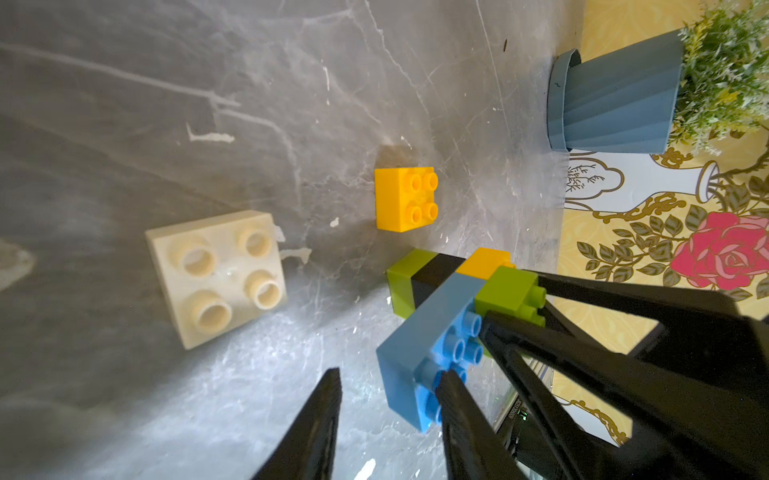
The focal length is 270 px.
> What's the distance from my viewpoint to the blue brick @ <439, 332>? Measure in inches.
Looks like 4.4 inches.
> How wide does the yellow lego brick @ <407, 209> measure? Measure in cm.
About 3.4 centimetres.
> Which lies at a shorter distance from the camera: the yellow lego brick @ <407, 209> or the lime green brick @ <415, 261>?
Pretty sure it's the yellow lego brick.
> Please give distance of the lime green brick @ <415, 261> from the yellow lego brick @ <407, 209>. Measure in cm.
It's about 4.2 centimetres.
